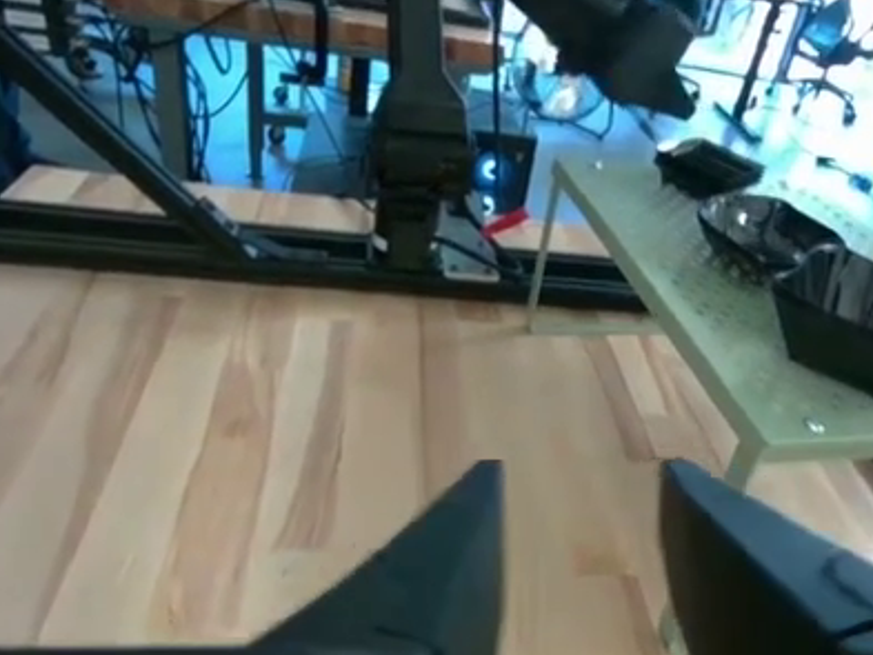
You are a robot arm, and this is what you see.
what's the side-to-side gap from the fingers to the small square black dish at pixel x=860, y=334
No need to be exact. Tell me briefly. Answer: Probably 14 centimeters right.
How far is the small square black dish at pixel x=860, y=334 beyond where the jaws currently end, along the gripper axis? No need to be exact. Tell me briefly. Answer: 21 centimeters or so.
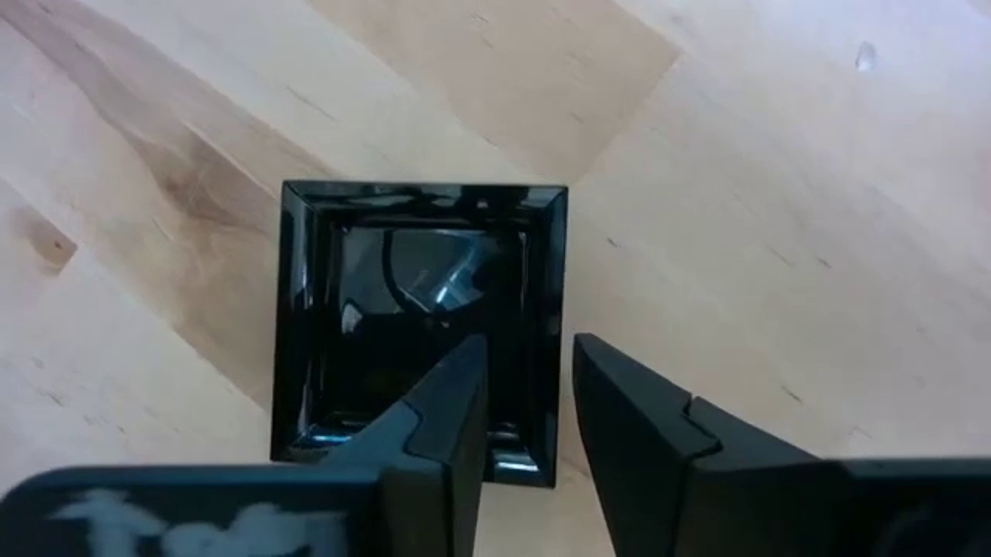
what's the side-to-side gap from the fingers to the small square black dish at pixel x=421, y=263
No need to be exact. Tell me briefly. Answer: Probably 3 centimeters left.
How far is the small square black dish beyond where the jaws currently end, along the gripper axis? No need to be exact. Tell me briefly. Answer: 2 centimeters or so.
